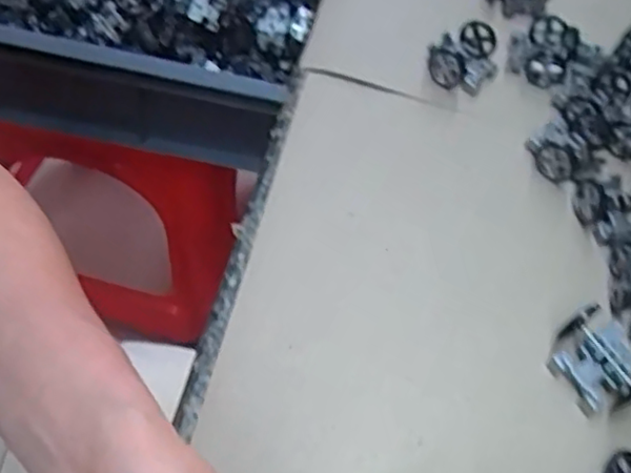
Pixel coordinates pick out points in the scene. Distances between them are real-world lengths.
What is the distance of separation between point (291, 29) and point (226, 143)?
0.521 ft

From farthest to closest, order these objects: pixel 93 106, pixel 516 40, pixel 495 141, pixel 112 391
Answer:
pixel 93 106 → pixel 516 40 → pixel 495 141 → pixel 112 391

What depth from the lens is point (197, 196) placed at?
76.7 centimetres

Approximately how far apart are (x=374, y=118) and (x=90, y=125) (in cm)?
35.6

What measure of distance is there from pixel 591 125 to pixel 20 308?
345mm

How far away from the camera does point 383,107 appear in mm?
438

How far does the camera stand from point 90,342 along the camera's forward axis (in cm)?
27.6

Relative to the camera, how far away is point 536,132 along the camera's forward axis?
0.426 meters

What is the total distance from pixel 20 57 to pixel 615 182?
494 mm

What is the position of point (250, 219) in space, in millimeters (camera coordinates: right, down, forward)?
(-35, -10, 369)

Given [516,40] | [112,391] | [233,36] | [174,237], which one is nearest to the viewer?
[112,391]

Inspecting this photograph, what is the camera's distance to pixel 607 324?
1.131ft

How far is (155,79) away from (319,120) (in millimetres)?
201

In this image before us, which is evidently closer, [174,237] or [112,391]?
[112,391]

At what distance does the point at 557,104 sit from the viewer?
0.450m

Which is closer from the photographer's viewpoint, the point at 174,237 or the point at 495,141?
the point at 495,141

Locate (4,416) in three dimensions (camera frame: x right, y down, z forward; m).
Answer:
(-0.119, 0.069, 0.269)

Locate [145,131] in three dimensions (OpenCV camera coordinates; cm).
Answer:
(-16.5, -10.3, 67.2)

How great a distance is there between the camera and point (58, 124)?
0.687 metres

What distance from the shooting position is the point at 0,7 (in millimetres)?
690

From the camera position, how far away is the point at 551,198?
40.9 cm

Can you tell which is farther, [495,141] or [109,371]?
[495,141]

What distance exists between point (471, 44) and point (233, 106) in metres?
0.224
